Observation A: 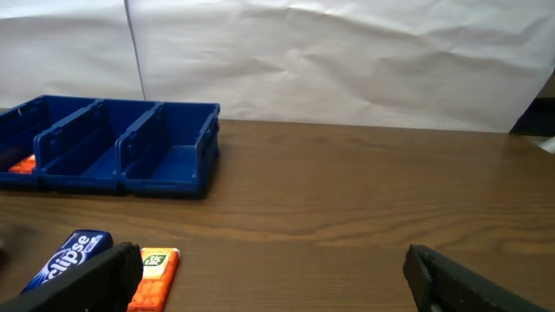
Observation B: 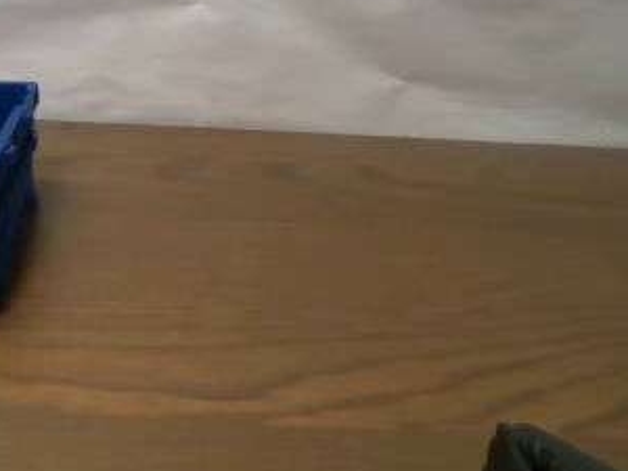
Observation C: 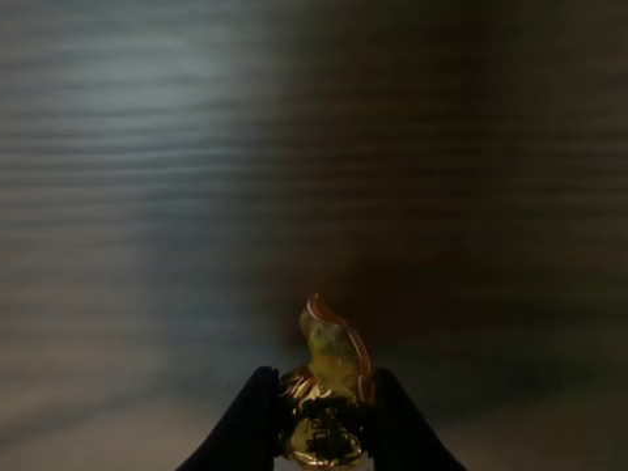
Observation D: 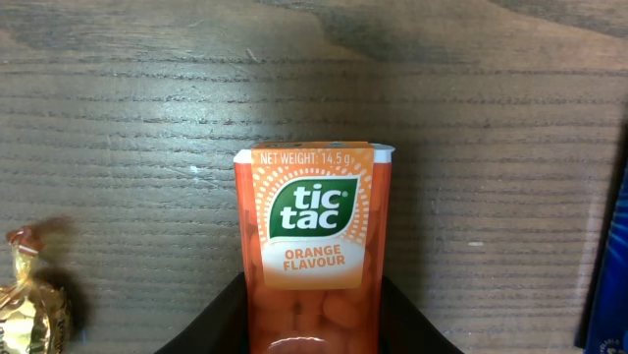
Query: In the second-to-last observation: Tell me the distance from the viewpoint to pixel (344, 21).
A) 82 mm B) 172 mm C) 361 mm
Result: A) 82 mm
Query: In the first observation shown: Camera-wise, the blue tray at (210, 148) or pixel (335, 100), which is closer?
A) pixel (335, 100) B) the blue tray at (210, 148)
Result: B) the blue tray at (210, 148)
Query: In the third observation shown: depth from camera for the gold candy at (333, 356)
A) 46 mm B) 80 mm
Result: B) 80 mm
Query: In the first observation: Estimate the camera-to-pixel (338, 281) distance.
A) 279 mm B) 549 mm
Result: A) 279 mm
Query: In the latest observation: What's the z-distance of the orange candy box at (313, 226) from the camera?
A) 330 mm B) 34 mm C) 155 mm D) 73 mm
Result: D) 73 mm
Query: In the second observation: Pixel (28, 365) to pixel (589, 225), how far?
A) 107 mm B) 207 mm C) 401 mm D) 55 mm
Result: C) 401 mm
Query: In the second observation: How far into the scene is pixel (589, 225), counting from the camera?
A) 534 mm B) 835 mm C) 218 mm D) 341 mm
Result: A) 534 mm
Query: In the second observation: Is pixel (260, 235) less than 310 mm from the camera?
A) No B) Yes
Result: A) No
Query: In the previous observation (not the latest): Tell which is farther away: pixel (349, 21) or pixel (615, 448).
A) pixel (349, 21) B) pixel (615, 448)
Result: B) pixel (615, 448)
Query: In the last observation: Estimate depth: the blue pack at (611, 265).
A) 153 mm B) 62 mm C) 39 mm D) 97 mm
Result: D) 97 mm
